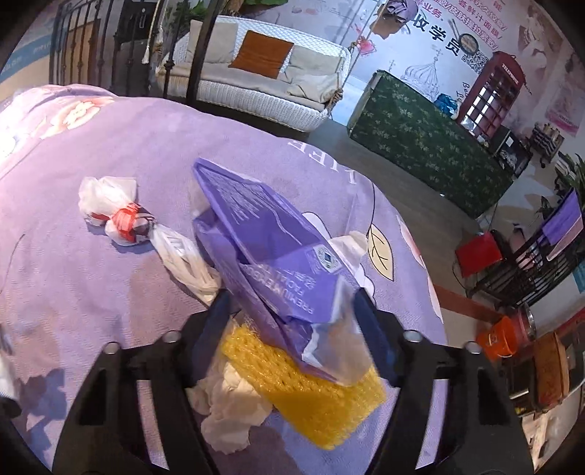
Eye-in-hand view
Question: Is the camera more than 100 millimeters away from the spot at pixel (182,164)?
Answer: Yes.

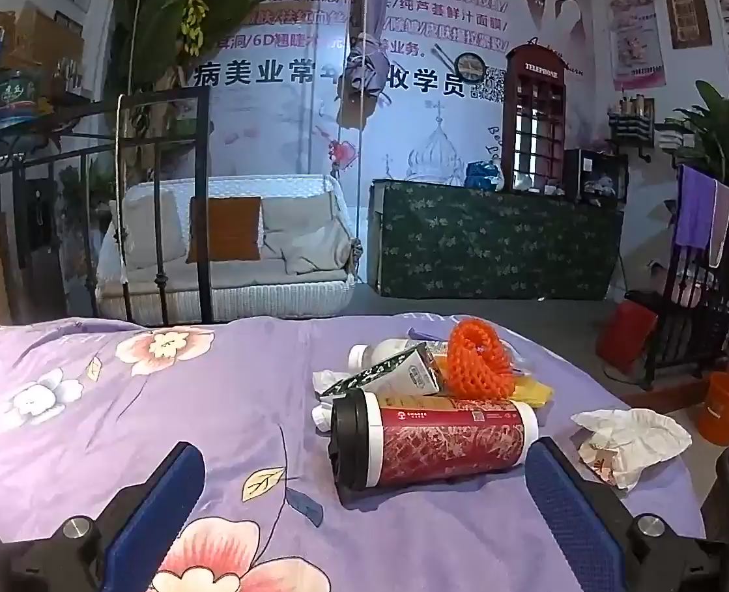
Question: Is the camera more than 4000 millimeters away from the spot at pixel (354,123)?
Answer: No.

